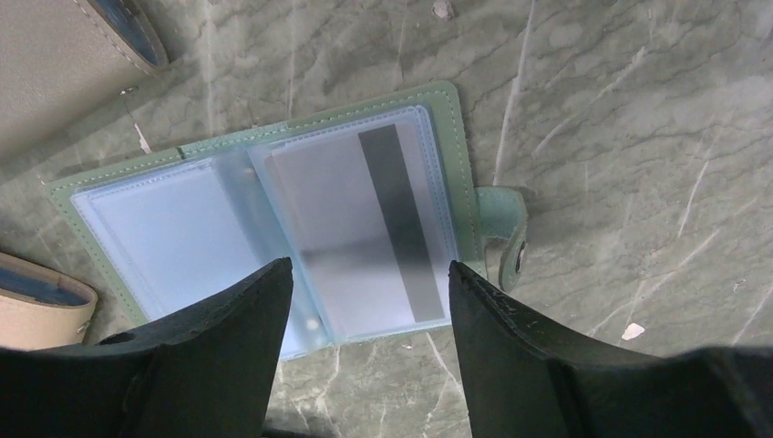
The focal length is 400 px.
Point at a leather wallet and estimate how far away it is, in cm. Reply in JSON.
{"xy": [81, 49], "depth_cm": 11.5}
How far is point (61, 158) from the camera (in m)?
0.150
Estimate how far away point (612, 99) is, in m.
0.134
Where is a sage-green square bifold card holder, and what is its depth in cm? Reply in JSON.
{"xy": [336, 191], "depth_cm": 14.2}
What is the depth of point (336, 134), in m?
0.134
